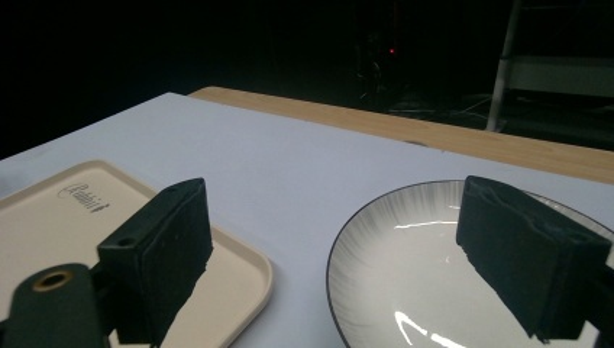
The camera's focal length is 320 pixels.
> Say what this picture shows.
A gripper's two dark jaws are seen above a white tabletop with a cream tray on the left and a round, dark-rimmed plate on the right.
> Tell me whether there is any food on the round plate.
No, there is no food on the round plate.
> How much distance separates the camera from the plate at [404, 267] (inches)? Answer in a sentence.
That's 9.0 in.
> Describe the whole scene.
A white surface with a wooden strip along its far side holds a cream, round-cornered tray on the left and a shiny round plate with a dark rim on the right. Two dark gripper jaws reach in from the left and right sides. The background is very dark, with a small red light and a pale upright frame visible.
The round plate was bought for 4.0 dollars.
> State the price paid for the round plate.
4.0 dollars
